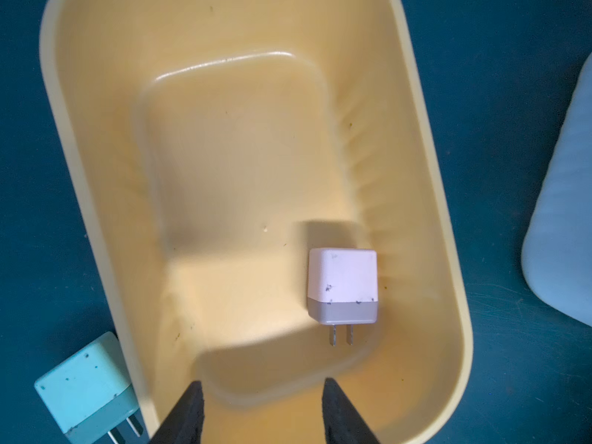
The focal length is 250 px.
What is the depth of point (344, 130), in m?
0.173
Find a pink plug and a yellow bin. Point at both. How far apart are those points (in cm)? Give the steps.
Pink plug: pixel (342, 277), depth ≈ 15.7 cm
Yellow bin: pixel (424, 193), depth ≈ 12.6 cm
Offset across the image ≈ 5.5 cm
Depth offset = 15.7 - 12.6 = 3.1 cm
Straight-line distance = √(offset across the image² + depth offset²) = √(5.5² + 3.1²) = 6.3 cm
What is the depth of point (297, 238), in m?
0.178
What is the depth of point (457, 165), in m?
0.198
